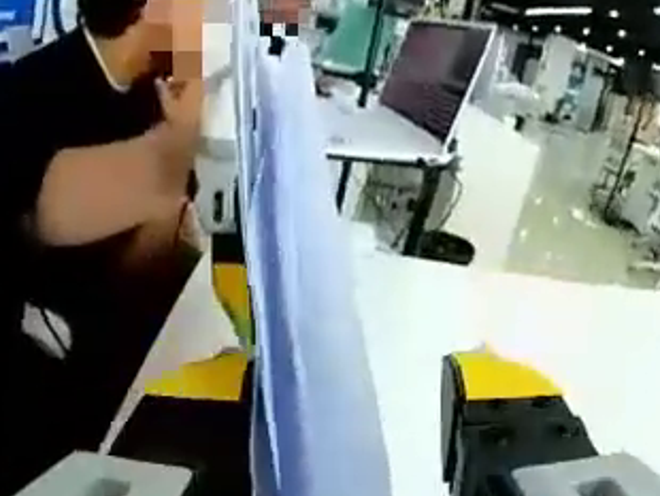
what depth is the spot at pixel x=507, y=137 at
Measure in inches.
81.3 in

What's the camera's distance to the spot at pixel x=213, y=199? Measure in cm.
29.0 cm

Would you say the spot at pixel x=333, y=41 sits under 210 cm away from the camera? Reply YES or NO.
YES

